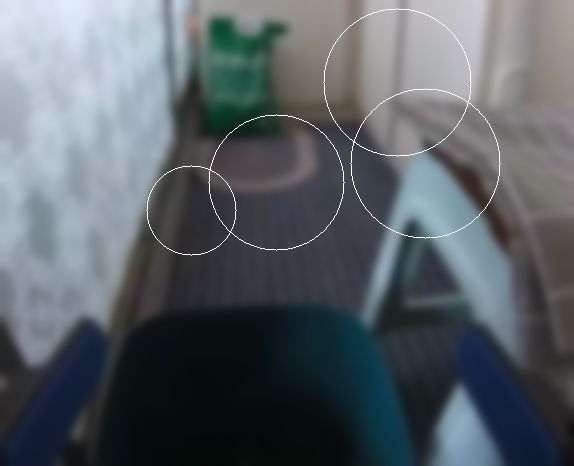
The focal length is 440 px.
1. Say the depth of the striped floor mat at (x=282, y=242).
~97.5 cm
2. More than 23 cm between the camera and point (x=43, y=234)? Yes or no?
yes
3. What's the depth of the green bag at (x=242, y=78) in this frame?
~139.0 cm
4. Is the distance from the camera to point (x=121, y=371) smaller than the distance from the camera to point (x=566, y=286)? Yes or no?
no
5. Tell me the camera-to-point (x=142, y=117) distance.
~75.5 cm
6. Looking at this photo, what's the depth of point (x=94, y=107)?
~50.4 cm
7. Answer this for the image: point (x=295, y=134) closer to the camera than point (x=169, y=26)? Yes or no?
no
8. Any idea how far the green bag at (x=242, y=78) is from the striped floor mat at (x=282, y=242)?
~69.0 cm
